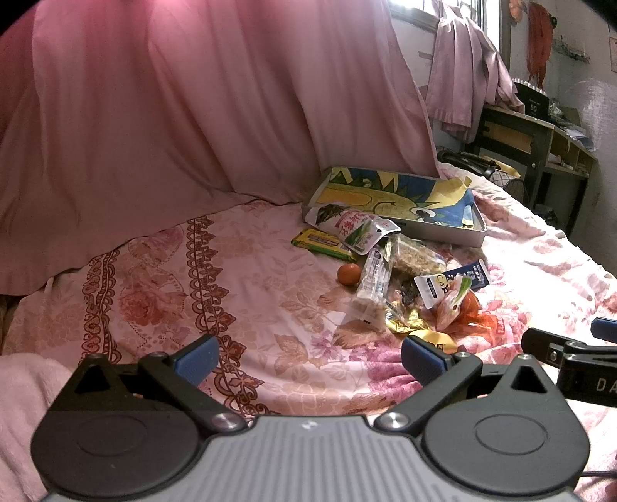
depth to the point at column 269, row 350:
11.7 in.
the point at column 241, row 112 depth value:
21.4 in.
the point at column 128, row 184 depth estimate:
19.4 in.
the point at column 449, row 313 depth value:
12.6 in.
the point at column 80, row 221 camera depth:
17.0 in.
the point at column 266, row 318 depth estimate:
13.1 in.
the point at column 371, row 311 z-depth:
13.0 in.
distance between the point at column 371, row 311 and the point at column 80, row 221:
22.3 in.
